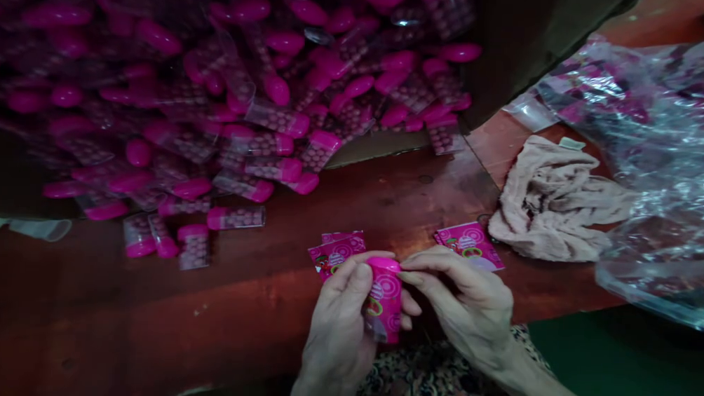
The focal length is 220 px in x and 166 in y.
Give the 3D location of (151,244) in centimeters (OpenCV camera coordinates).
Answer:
(-25.4, 7.8, 27.1)

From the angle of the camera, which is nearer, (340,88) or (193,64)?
(193,64)

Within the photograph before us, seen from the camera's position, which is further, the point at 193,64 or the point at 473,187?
the point at 473,187

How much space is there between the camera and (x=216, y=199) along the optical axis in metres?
0.297

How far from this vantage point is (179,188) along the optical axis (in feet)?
0.824

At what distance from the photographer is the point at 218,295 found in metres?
0.261

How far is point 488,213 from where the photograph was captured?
27.4 centimetres

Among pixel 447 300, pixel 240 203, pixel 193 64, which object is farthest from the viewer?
pixel 240 203

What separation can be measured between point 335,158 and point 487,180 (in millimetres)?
198

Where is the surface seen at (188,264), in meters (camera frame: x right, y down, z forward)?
(-0.200, 0.107, 0.266)

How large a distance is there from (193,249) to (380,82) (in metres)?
0.344

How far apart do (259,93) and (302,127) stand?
0.221ft

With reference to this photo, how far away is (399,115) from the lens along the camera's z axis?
25.8 cm

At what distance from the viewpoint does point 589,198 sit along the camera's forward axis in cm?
23.0

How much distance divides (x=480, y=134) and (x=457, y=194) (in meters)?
0.116

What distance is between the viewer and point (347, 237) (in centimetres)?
27.1

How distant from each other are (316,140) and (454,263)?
21.6 cm

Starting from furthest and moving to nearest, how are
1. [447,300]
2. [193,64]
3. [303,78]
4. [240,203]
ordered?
[240,203] → [303,78] → [193,64] → [447,300]

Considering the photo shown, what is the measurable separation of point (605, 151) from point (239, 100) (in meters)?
0.411

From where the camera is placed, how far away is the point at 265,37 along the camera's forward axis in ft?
0.652

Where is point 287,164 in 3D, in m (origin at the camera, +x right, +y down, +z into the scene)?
(-0.077, -0.053, 0.256)

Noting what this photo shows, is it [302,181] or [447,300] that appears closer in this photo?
[447,300]

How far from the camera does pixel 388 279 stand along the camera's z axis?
0.183 metres
